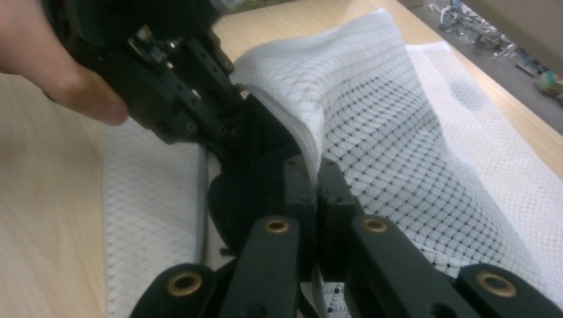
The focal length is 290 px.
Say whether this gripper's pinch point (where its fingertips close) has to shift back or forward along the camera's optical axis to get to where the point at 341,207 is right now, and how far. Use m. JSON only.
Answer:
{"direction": "back", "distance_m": 0.034}

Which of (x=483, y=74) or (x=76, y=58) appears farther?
(x=483, y=74)

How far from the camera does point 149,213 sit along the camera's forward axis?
20.1 cm

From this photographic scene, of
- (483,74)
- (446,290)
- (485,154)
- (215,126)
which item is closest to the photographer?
(446,290)

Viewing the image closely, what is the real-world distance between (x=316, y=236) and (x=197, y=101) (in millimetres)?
110

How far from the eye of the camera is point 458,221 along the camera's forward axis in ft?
0.654

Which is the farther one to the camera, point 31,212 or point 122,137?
point 122,137

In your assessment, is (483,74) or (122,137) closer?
(122,137)

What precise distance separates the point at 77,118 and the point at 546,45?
5.100ft

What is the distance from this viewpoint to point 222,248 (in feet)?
0.654

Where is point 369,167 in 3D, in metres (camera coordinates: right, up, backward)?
(0.055, -0.006, -0.179)

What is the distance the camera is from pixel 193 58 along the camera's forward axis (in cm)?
16.5

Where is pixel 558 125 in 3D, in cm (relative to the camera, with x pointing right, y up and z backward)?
(153.5, 18.6, -158.8)

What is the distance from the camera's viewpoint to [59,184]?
0.655ft

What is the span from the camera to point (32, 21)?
0.121m

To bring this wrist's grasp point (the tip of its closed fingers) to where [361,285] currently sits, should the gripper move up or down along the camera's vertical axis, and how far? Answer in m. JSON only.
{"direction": "down", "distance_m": 0.023}

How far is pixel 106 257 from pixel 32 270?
4.0cm

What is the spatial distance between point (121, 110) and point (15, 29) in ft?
0.162

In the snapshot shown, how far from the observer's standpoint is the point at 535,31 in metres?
1.127

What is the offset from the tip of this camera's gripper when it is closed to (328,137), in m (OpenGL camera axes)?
(0.019, 0.019, -0.054)

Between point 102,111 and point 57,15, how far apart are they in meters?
0.045

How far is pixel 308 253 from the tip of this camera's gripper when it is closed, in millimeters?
38

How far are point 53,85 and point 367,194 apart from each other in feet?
0.555

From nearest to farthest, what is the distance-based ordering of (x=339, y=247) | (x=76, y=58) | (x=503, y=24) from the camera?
(x=339, y=247) < (x=76, y=58) < (x=503, y=24)

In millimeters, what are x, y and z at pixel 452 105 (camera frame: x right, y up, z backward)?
(211, 66, -353)

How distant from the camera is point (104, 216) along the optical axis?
19.4cm

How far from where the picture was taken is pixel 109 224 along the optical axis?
0.192 meters
